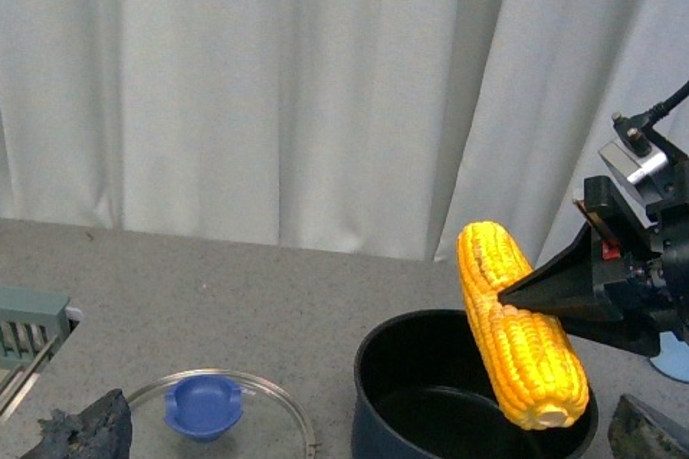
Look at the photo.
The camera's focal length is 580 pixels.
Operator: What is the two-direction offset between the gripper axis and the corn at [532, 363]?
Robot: 10.9 centimeters right, 11.4 centimeters down
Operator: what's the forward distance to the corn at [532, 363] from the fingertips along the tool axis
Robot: 17.3 centimeters
